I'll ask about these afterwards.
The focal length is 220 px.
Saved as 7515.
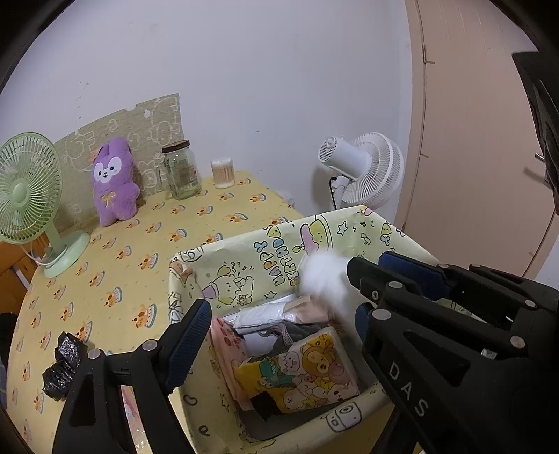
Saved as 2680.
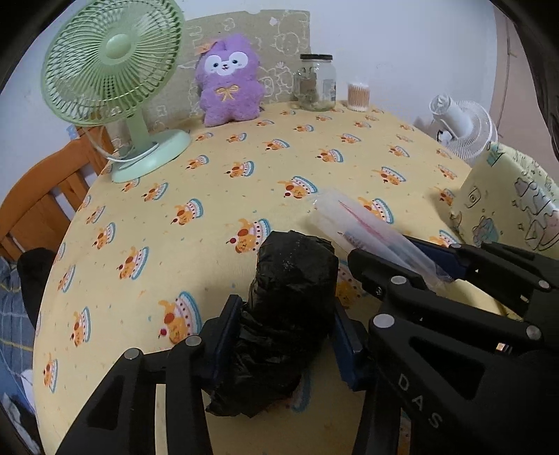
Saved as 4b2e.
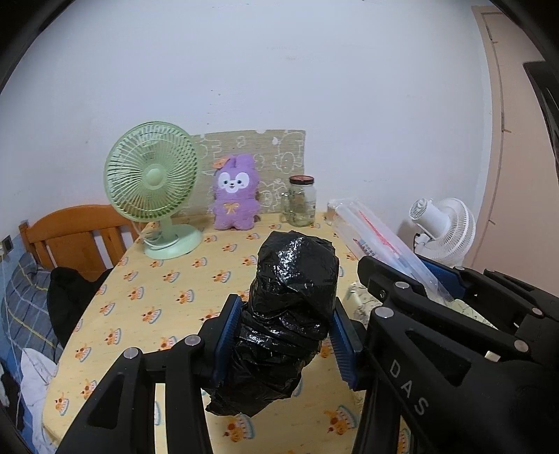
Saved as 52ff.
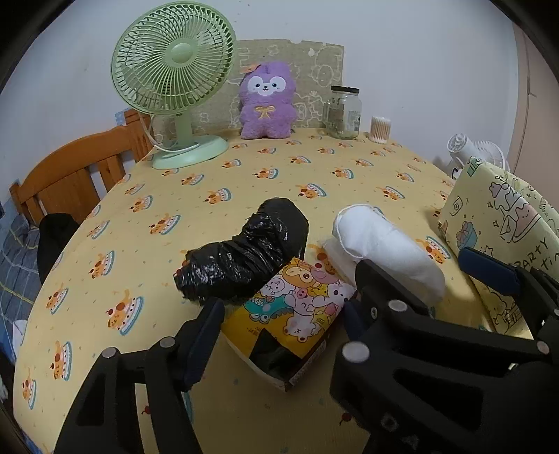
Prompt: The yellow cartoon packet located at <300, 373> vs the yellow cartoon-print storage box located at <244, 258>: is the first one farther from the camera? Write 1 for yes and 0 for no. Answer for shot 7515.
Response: 0

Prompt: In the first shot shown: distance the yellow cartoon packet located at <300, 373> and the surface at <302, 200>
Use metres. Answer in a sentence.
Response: It's about 0.757 meters.

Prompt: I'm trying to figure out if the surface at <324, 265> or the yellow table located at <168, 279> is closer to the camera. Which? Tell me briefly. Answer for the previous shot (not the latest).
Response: The surface at <324, 265>, it seems.

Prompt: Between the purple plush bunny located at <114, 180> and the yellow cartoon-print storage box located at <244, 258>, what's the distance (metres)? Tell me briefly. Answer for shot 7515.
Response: Looks like 0.456 meters.

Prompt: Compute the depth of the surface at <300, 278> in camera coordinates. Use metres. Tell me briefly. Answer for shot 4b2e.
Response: About 0.089 meters.

